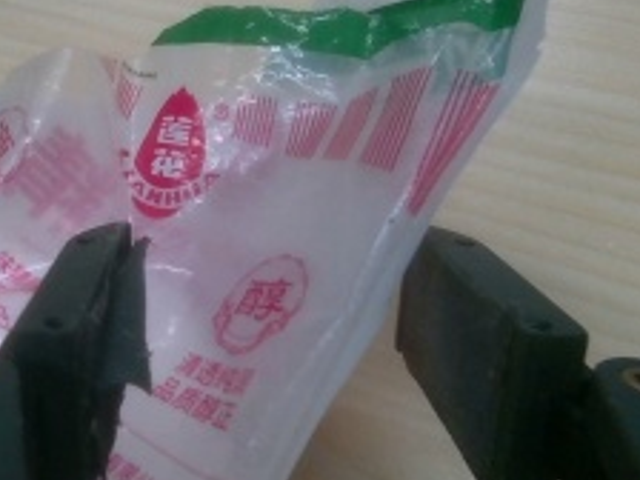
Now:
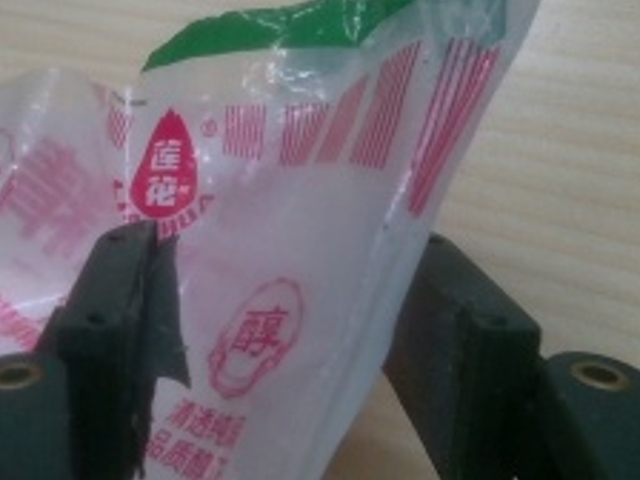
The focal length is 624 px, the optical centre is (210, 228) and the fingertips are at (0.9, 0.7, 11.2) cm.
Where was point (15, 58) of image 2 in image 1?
[19, 47]
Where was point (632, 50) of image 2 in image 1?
[589, 74]
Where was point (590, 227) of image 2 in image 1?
[547, 229]
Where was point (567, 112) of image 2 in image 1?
[531, 128]
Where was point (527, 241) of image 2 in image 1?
[493, 239]
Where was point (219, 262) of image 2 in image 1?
[224, 235]
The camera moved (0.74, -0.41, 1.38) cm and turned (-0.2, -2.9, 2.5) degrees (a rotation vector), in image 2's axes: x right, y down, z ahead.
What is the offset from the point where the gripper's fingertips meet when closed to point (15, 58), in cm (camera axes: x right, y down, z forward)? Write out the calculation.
Match in image 1: (19, 47)
Lens distortion: small
Without the rotation = (19, 47) rotated by (0.2, 2.9, -2.5) degrees = (45, 55)
Parallax in x = 45 - 15 = 30 px
Pixels from centre = 45 - 210 = -165 px
Depth = (focal length * move right - pixels from centre * move ahead) / parallax = (624 * 0.74 - (-165) * 1.38) / 30 = (461.76 - (-227.7)) / 30 = 689.46 / 30 = 23.0 cm
Right of the camera = (x - centre x) * depth / focal length = (15 - 210) * 23.0 / 624 = -7.2 cm
Down from the camera = (y - centre y) * depth / focal length = (58 - 228) * 23.0 / 624 = -6.3 cm
From the fingertips = (right, down, depth) - fingertips = (-7.2, -6.3, 23.0) - (0.9, 0.7, 11.2) = (-8.1, -7.0, 11.8) cm
Between the fingers? no
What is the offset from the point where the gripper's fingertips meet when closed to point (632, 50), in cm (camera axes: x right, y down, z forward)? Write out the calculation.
Match in image 1: (589, 74)
Lens distortion: small
Without the rotation = (589, 74) rotated by (0.2, 2.9, -2.5) degrees = (627, 49)
Parallax in x = 627 - 632 = -5 px, too small to triangulate
Depth: about 17.7 cm
Right of the camera = (x - centre x) * depth / focal length = (632 - 210) * 17.7 / 624 = 12.0 cm
Down from the camera = (y - centre y) * depth / focal length = (50 - 228) * 17.7 / 624 = -5.0 cm
From the fingertips = (right, down, depth) - fingertips = (12.0, -5.0, 17.7) - (0.9, 0.7, 11.2) = (11.1, -5.7, 6.5) cm
Between the fingers? no
